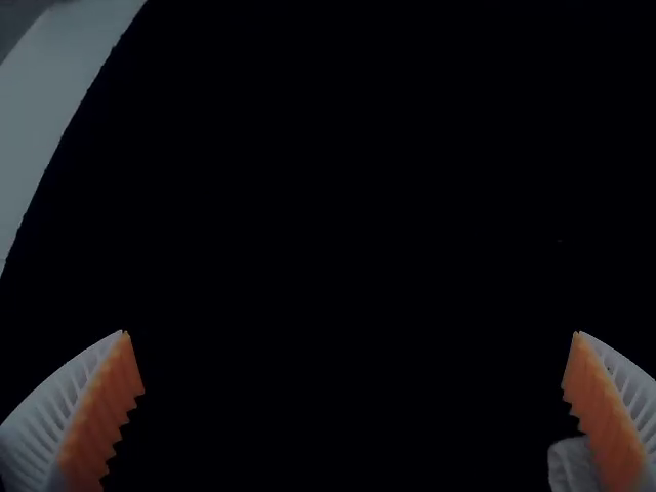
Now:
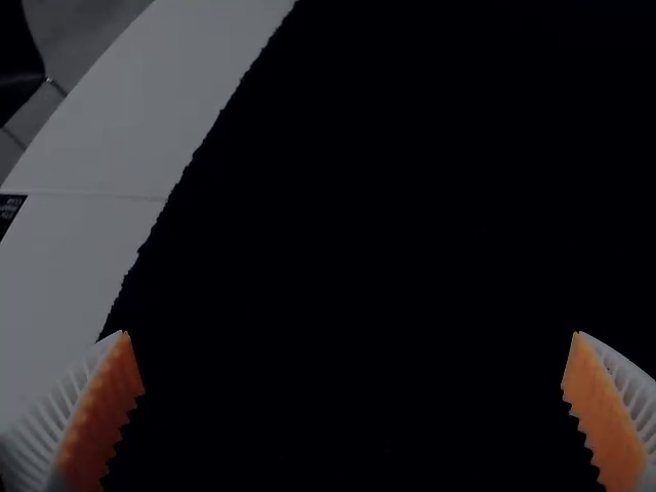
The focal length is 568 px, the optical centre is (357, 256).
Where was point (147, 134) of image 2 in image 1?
out of view
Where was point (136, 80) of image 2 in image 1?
out of view
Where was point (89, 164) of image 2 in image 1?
out of view
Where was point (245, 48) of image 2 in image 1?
[73, 101]
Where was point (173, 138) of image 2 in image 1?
[13, 201]
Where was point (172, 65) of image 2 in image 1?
[15, 126]
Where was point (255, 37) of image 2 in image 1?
[83, 87]
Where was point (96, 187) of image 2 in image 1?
out of view
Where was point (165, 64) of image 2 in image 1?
[9, 126]
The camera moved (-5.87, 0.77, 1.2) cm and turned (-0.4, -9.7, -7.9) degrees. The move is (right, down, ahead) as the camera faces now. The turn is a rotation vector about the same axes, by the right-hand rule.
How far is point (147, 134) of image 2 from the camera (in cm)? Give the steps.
Match in image 1: out of view, so can't triangulate
Depth ~ 38.0 cm
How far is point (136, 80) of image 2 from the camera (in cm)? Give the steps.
Match in image 1: out of view, so can't triangulate
Depth ~ 43.6 cm
